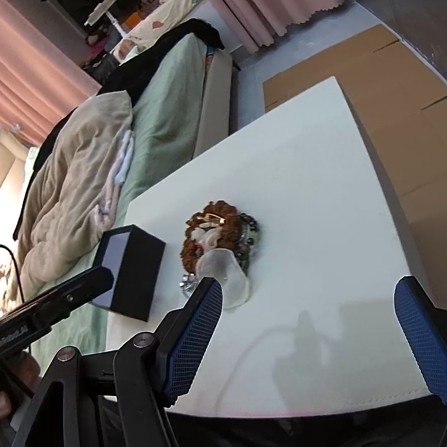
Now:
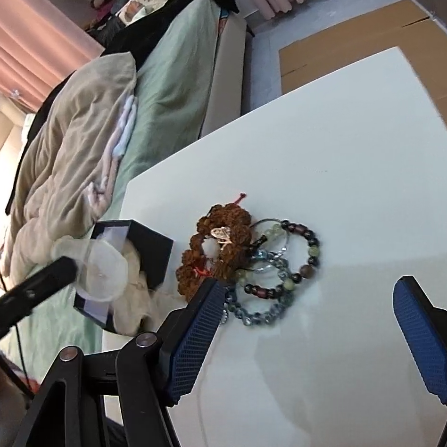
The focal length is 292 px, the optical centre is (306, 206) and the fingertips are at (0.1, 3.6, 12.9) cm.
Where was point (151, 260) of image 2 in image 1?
[148, 259]
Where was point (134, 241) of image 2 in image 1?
[134, 246]
